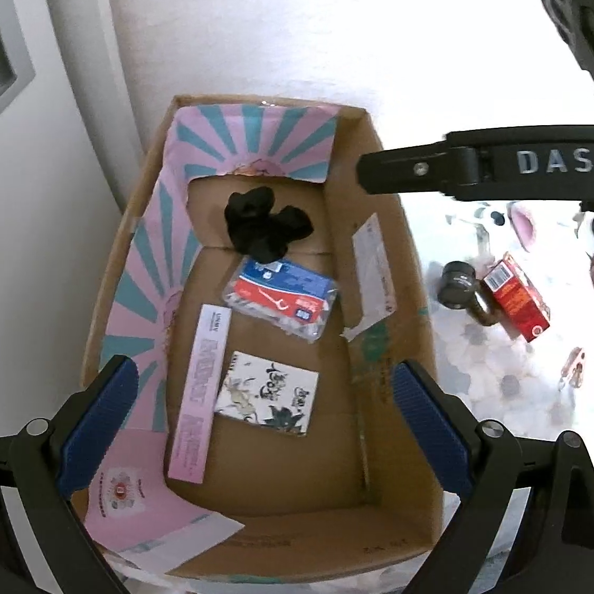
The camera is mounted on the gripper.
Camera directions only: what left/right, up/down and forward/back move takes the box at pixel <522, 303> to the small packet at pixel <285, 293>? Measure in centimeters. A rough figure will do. left by 24, then up by 1, then forward by 1
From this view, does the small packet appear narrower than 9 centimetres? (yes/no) yes
